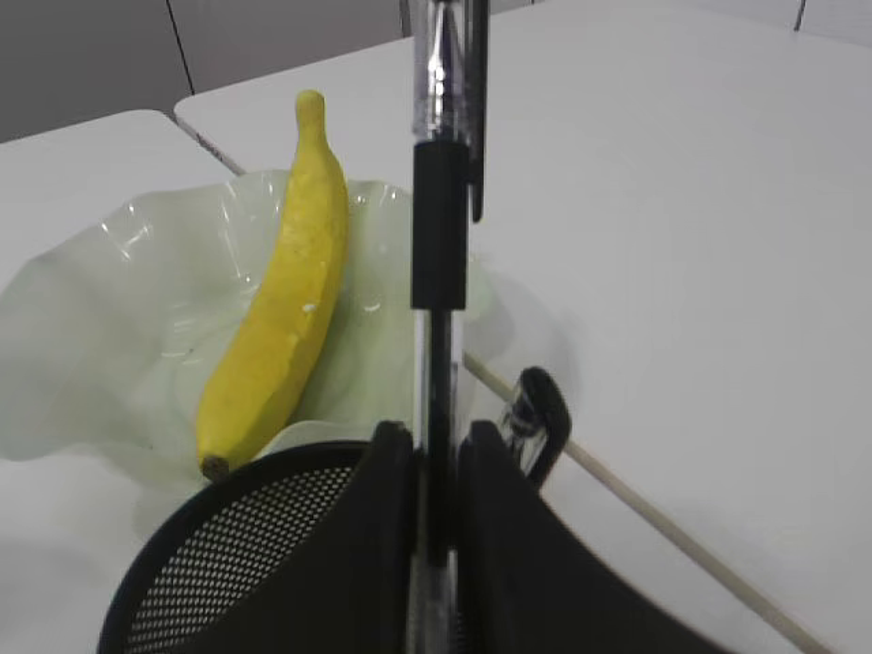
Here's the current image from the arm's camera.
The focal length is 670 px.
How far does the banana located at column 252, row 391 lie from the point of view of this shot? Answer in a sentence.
The camera is separated from the banana located at column 252, row 391 by 28.1 cm.
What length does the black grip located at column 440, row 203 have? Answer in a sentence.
In the real world, the longest dimension of the black grip located at column 440, row 203 is about 2.6 cm.
